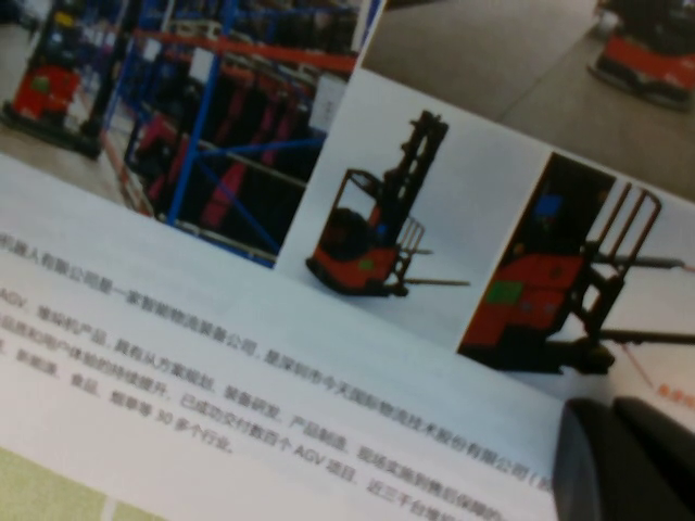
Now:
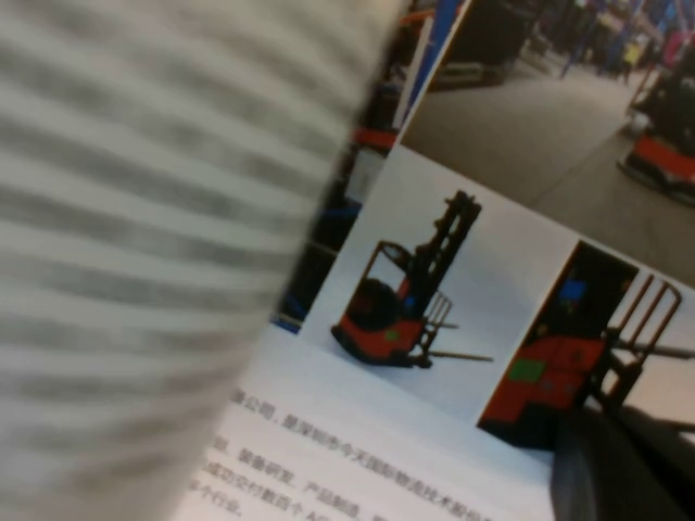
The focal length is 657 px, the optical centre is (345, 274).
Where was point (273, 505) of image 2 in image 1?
[261, 440]
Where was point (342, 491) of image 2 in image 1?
[328, 424]
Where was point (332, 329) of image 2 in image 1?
[307, 261]
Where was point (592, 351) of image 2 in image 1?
[571, 267]
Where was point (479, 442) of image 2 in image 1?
[460, 367]
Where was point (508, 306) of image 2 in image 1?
[482, 227]
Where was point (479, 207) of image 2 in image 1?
[446, 126]
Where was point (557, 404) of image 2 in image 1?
[537, 324]
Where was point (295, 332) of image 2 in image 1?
[271, 267]
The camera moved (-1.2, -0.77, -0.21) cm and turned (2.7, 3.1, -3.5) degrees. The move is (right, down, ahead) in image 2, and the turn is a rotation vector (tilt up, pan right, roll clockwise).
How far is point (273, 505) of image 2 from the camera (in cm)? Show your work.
Same point in image 1: (261, 440)
Lens distortion: small
Without the rotation = (261, 440) rotated by (-2.7, -3.1, 3.5) degrees = (212, 468)
Parallax in x = 212 - 273 = -61 px
Pixels from centre = 212 - 345 = -133 px
Depth = (focal length · move right - pixels from centre · move ahead) / parallax = (657 · (-1.2) - (-133) · (-0.21)) / (-61) = (-788.4 - 27.93) / (-61) = -816.33 / (-61) = 13.4 cm
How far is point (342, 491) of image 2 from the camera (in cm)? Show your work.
Same point in image 1: (328, 424)
Lens distortion: small
Without the rotation = (328, 424) rotated by (-2.7, -3.1, 3.5) degrees = (282, 455)
Parallax in x = 282 - 342 = -60 px
Pixels from centre = 282 - 345 = -63 px
Depth = (focal length · move right - pixels from centre · move ahead) / parallax = (657 · (-1.2) - (-63) · (-0.21)) / (-60) = (-788.4 - 13.23) / (-60) = -801.63 / (-60) = 13.4 cm
